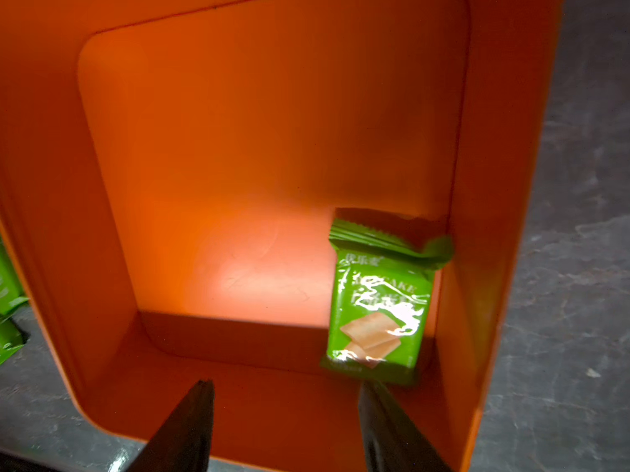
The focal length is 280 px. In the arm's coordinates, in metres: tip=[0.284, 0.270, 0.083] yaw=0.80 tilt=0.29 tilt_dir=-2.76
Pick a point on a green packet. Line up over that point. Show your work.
Green packet: at (384, 272)
Going straight down, the gripper lands at: (317, 293)
Gap right in the picture ≈ 0.031 m
Gap up in the picture ≈ 0.023 m
Picture right, in the arm's axes = (cos(yaw), sin(yaw)) = (cos(0.80), sin(0.80)) = (0.697, 0.717)
Picture up, in the arm's axes = (-sin(yaw), cos(yaw)) = (-0.717, 0.697)
Move = gap right × picture right + gap up × picture up = 0.031 × (0.697, 0.717) + 0.023 × (-0.717, 0.697) = (0.005, 0.038) m
New position = tip + move = (0.284, 0.270) + (0.005, 0.038) = (0.289, 0.308) m
Distance to move = √(0.005² + 0.038²) = 0.038 m
Lined up already (within 0.02 m)? 0.038 ≥ 0.02, so no
